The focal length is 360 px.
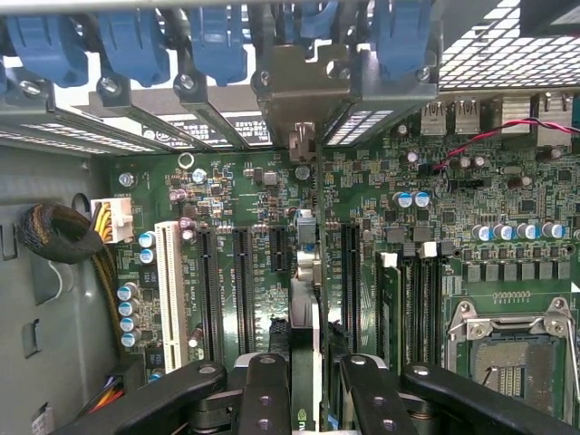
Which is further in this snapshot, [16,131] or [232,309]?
[232,309]

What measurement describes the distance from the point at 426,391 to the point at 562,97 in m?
0.162

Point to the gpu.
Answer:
[307,273]

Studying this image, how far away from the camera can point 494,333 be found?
20.9 centimetres

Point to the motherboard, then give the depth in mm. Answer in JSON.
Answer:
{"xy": [227, 190], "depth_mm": 203}

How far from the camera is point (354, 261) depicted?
0.668ft

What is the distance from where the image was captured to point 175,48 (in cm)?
8.8

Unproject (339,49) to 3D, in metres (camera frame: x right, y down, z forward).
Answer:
(0.012, -0.042, 0.087)

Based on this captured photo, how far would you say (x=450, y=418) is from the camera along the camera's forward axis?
0.292ft

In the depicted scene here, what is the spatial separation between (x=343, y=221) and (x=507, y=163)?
0.325 ft

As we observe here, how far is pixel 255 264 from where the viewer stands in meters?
0.207

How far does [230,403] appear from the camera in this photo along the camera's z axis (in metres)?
0.092

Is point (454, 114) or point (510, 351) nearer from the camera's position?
point (454, 114)

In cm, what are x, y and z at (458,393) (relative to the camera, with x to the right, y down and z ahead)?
(4.2, 4.2, 8.7)

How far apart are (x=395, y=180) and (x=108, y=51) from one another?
160mm

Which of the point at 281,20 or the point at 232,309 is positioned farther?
the point at 232,309

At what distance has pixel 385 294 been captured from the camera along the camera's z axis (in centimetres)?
19.6

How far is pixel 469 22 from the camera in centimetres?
9.3

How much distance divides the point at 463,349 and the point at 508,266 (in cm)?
5.5
